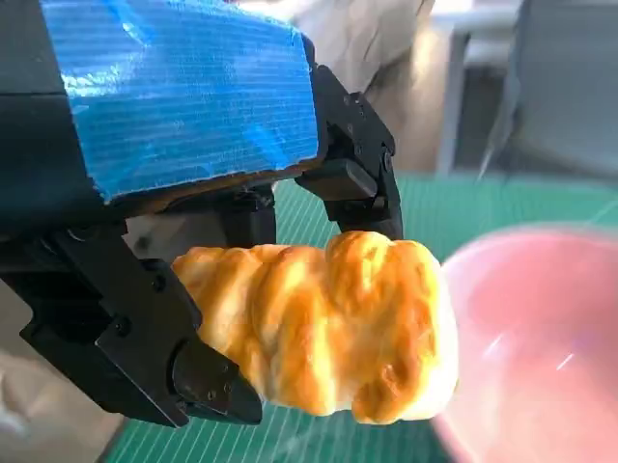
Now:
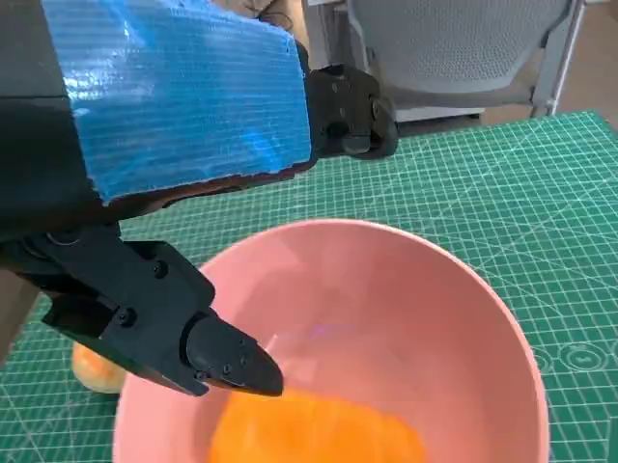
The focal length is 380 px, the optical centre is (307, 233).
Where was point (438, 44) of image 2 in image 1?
[597, 112]
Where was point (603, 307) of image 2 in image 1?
out of view
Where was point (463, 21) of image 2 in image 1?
out of view
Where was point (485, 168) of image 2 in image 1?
out of view
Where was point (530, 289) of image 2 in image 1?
out of view
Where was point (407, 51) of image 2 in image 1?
[559, 113]
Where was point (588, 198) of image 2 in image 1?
out of view
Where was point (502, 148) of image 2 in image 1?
out of view
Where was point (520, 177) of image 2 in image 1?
out of view
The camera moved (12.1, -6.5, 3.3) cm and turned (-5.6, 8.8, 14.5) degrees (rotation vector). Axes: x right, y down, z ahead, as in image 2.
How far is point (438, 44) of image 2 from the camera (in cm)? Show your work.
In image 1: (597, 112)
Lens distortion: small
With the camera's turn undone = (597, 112) rotated by (5.6, -8.8, -14.5) degrees = (484, 24)
Shift in x = 484 - 438 = 46 px
Pixels from centre = 484 - 307 = 177 px
Depth = (focal length * move right - pixels from centre * move ahead) / shift = (380 * 12.1 - 177 * 3.3) / 46 = (4598 - 584.1) / 46 = 4013.9 / 46 = 87.3 cm
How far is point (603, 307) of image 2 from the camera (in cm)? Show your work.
In image 1: out of view, so can't triangulate
Depth ~ 27.0 cm
